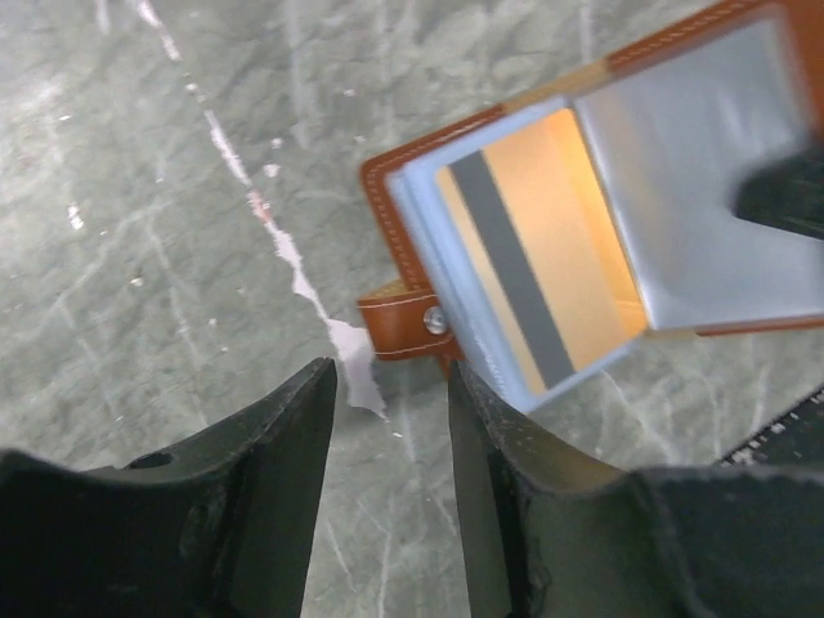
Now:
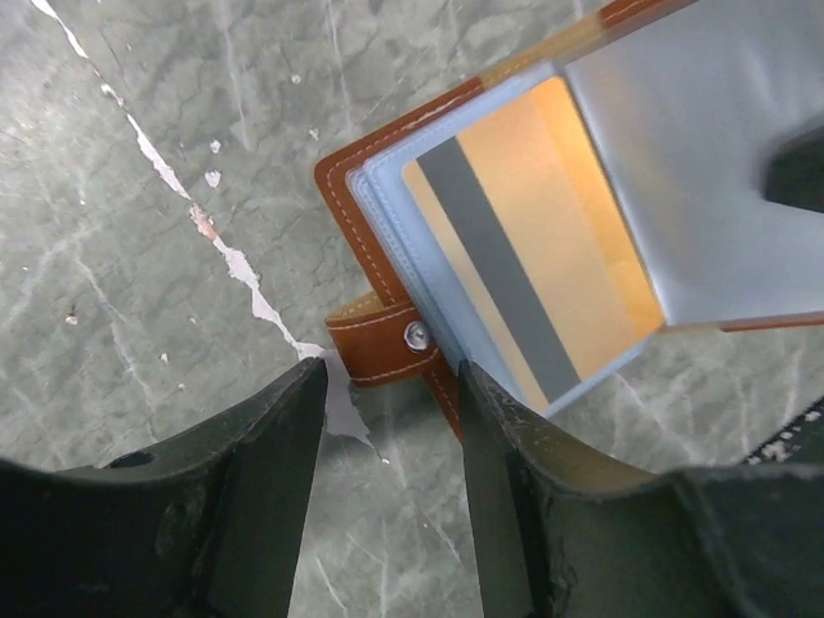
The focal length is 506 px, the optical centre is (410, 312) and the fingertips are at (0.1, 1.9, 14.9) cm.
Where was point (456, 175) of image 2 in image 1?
[480, 182]
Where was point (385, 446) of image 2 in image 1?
[398, 421]
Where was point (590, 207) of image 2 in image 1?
[590, 220]
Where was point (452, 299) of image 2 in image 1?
[470, 291]
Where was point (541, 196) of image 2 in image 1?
[548, 205]
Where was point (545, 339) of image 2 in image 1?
[545, 330]
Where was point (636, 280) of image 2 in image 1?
[626, 287]
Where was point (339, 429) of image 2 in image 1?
[359, 402]
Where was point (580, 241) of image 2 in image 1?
[580, 249]
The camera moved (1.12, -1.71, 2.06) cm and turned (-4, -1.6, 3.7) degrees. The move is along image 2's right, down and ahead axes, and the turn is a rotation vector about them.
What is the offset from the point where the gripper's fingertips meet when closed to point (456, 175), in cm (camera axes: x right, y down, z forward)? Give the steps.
Match in image 1: (480, 182)
Lens distortion: small
With the camera's turn undone = (480, 182) rotated by (4, 1.6, -3.7) degrees = (486, 138)
Parallax in y = 138 - 175 = -37 px
Pixels from centre = 138 - 312 = -174 px
Depth = (focal length × move down - pixels from centre × move ahead) / parallax = (506 × (-1.71) - (-174) × 2.06) / (-37) = (-865.26 - (-358.44)) / (-37) = -506.82 / (-37) = 13.7 cm
Right of the camera = (x - centre x) × depth / focal length = (456 - 410) × 13.7 / 506 = 1.2 cm
Down from the camera = (y - centre y) × depth / focal length = (175 - 312) × 13.7 / 506 = -3.7 cm
From the fingertips = (right, down, depth) - fingertips = (1.2, -3.7, 13.7) - (0.1, 1.9, 14.9) = (1.1, -5.6, -1.2) cm
Would the fingertips close on that exact spot? no
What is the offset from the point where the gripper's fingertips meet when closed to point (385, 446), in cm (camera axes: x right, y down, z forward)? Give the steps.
Match in image 1: (398, 421)
Lens distortion: small
With the camera's turn undone = (398, 421) rotated by (4, 1.6, -3.7) degrees = (418, 385)
Parallax in y = 385 - 446 = -61 px
Pixels from centre = 385 - 312 = 73 px
Depth = (focal length × move down - pixels from centre × move ahead) / parallax = (506 × (-1.71) - 73 × 2.06) / (-61) = (-865.26 - 150.38) / (-61) = -1015.64 / (-61) = 16.6 cm
Right of the camera = (x - centre x) × depth / focal length = (385 - 410) × 16.6 / 506 = -0.8 cm
Down from the camera = (y - centre y) × depth / focal length = (446 - 312) × 16.6 / 506 = 4.4 cm
From the fingertips = (right, down, depth) - fingertips = (-0.8, 4.4, 16.6) - (0.1, 1.9, 14.9) = (-0.9, 2.5, 1.7) cm
Would the fingertips close on that exact spot? no
